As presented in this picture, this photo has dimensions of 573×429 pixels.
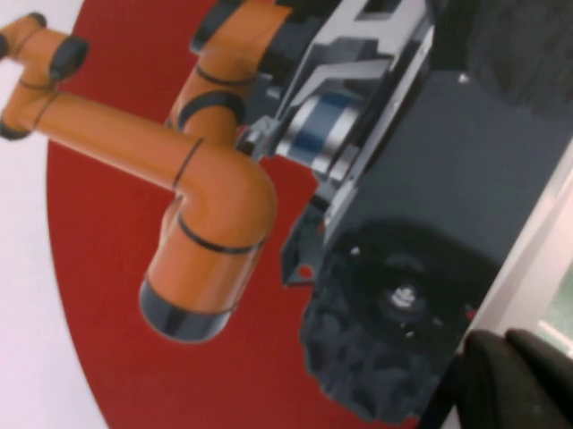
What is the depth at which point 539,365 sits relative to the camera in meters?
0.097

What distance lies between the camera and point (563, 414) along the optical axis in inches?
3.34

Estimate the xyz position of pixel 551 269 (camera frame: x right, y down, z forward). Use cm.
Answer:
(7.3, 1.3, 14.7)

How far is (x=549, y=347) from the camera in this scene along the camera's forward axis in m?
0.104

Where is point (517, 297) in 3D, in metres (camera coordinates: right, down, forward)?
(0.064, 0.020, 0.146)

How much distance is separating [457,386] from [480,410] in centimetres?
3.1

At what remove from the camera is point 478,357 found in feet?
0.336

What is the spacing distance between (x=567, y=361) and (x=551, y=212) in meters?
0.060

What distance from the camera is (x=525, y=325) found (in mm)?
145

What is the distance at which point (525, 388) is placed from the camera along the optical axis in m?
0.088

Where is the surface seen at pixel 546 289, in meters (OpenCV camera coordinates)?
(0.072, 0.018, 0.146)

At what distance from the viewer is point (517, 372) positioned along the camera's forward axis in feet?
0.306

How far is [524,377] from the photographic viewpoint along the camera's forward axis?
9.1cm

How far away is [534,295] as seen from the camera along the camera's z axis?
146 mm
